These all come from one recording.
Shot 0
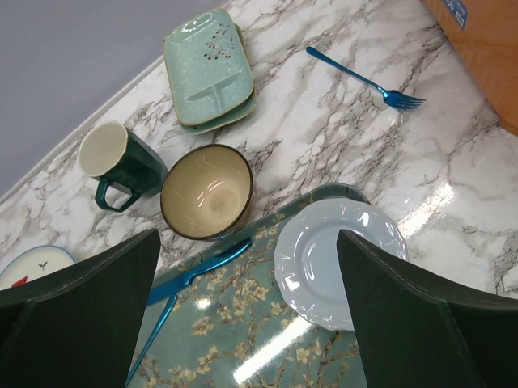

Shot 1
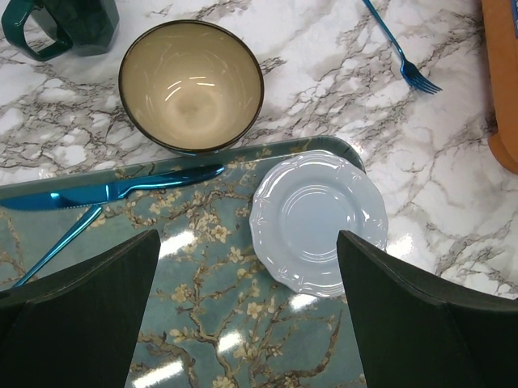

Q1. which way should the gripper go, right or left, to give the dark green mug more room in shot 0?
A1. right

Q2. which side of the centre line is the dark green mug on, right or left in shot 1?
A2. left

